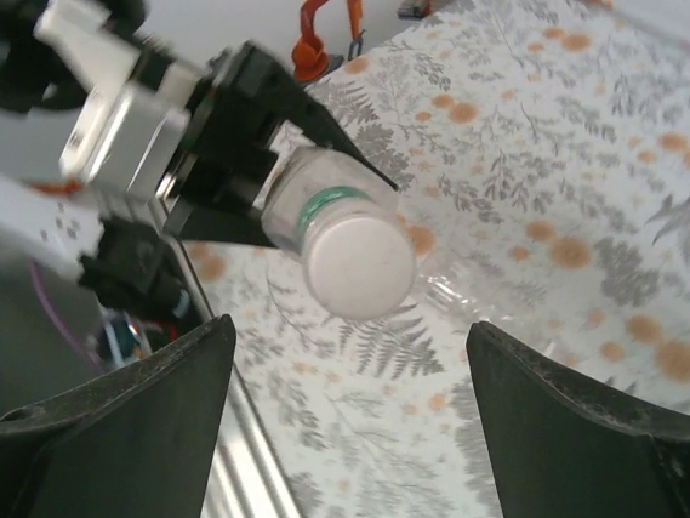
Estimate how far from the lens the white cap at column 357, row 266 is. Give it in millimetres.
165 millimetres
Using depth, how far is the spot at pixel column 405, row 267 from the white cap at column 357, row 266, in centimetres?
1.7 centimetres
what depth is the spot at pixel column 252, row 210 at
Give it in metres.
0.288 metres
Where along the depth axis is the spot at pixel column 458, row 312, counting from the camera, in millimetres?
512 millimetres
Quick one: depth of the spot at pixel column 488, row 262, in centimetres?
53.5 centimetres
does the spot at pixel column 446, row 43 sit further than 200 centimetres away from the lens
no
